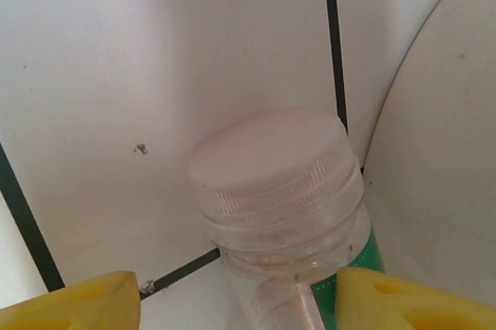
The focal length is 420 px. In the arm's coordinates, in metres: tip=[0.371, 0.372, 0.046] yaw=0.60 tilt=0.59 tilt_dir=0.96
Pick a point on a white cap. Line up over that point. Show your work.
White cap: pixel (275, 179)
Spot straight below the gripper: (175, 234)
Offset right in the picture ≈ 0.016 m
Offset up in the picture ≈ 0.021 m
Picture right, in the arm's axes = (cos(yaw), sin(yaw)) = (cos(0.60), sin(0.60)) = (0.825, 0.565)
Picture up, in the arm's axes = (-sin(yaw), cos(yaw)) = (-0.565, 0.825)
Move = offset right × picture right + offset up × picture up = 0.016 × (0.825, 0.565) + 0.021 × (-0.565, 0.825) = (0.001, 0.026) m
Goal = tip + move = (0.371, 0.372) + (0.001, 0.026) = (0.372, 0.398) m
Distance to move = √(0.001² + 0.026²) = 0.026 m
Already lined up (within 0.02 m)? 0.026 ≥ 0.02, so no
